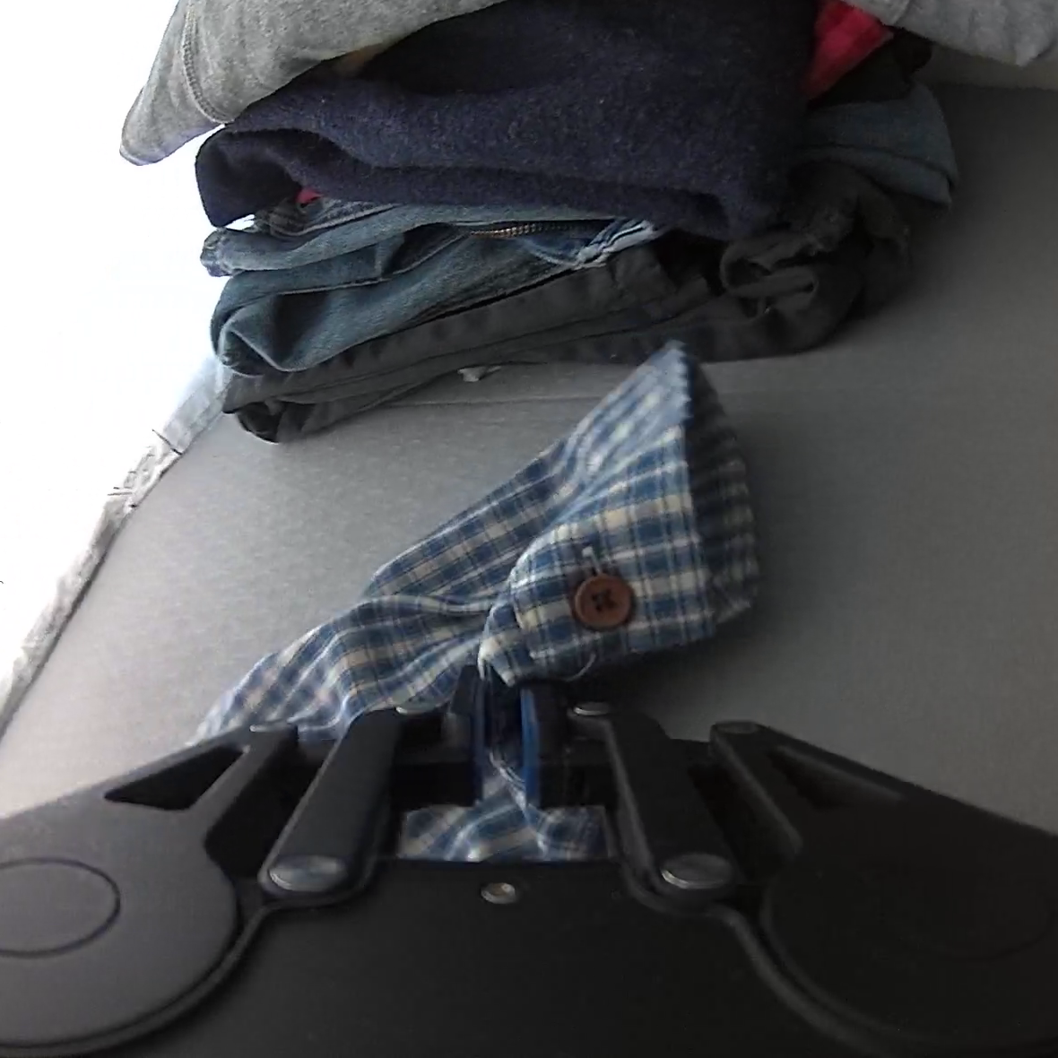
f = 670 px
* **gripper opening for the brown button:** 1.3 centimetres.
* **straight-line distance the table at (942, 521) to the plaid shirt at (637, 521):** 8.3 centimetres.
